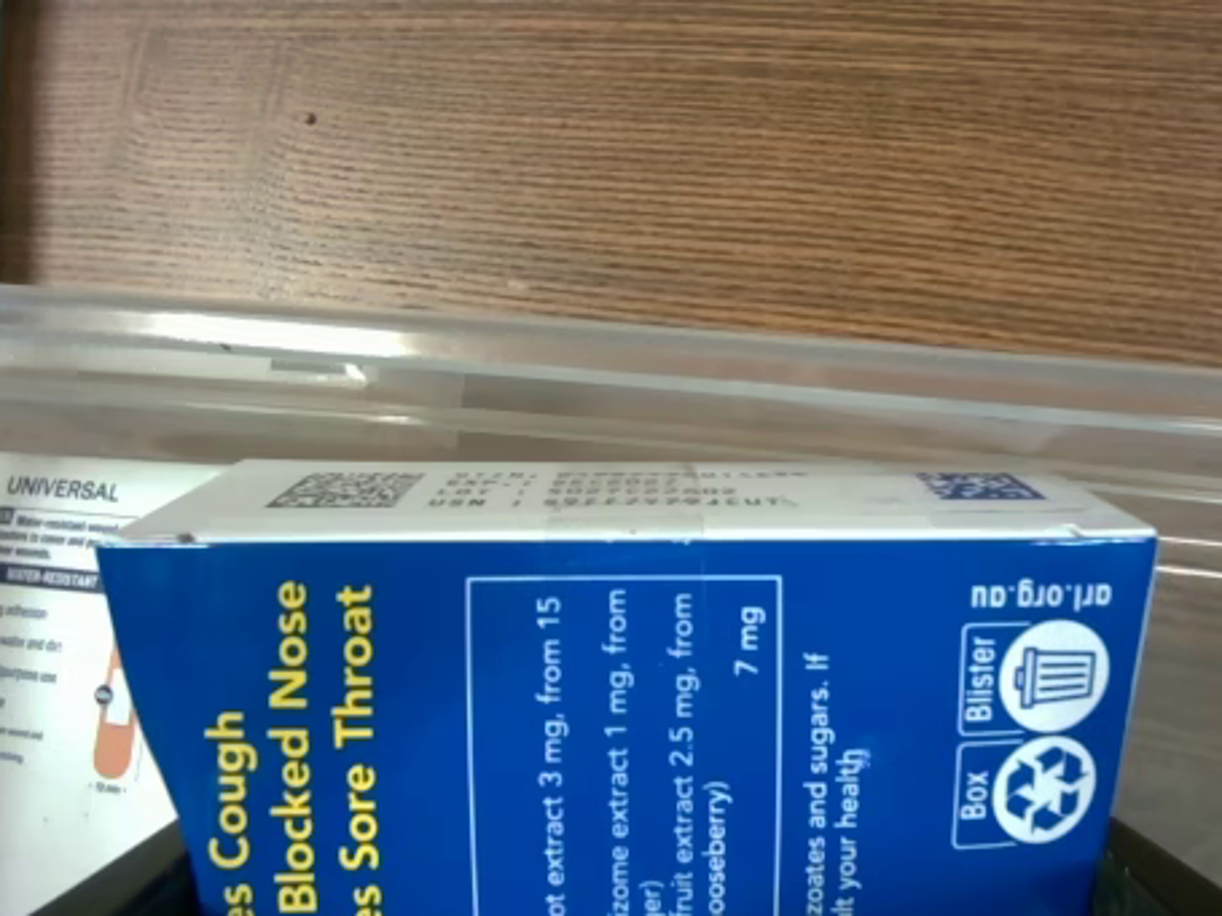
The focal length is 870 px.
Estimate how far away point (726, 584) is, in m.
0.063
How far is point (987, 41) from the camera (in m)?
0.175
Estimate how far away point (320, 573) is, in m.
0.062
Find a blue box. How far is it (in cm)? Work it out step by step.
Position in the image: (629, 713)
Edges: (137, 713), (1125, 718)
Apparent size = sqrt((1125 - 137)^2 + (718 - 713)^2) = 988 px
True size ≈ 7.4 cm
Depth = focal length * true size / apparent size = 870 * 7.4 / 988 = 6.5 cm
